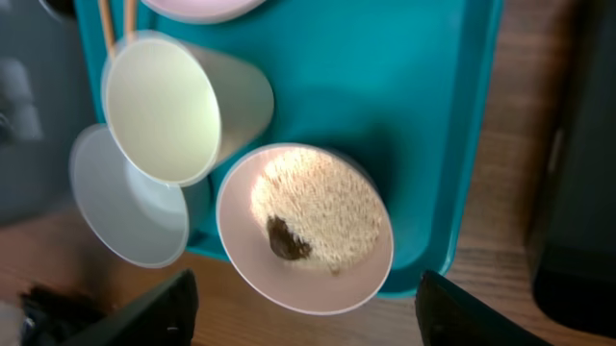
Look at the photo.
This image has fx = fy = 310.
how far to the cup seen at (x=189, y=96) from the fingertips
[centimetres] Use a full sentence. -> Right now, the cup seen at (x=189, y=96) is 11.5 cm from the gripper tips.
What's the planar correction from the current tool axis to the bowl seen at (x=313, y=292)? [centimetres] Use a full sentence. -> Aligning the claw with the bowl seen at (x=313, y=292) in the gripper's own frame takes 0.5 cm right and 10.3 cm down.
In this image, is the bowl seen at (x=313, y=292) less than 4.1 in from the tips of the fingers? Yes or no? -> No.
